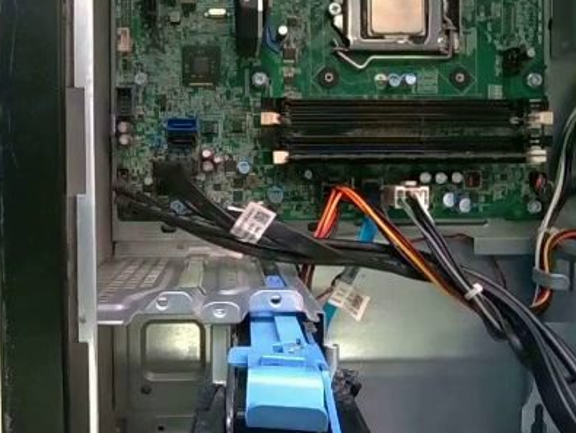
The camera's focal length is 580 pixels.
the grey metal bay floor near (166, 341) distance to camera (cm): 33.9
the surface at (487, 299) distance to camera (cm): 28.7
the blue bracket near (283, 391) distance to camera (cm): 12.1
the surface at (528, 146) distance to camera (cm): 32.7
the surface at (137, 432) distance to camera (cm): 33.8
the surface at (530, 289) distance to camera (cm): 35.5
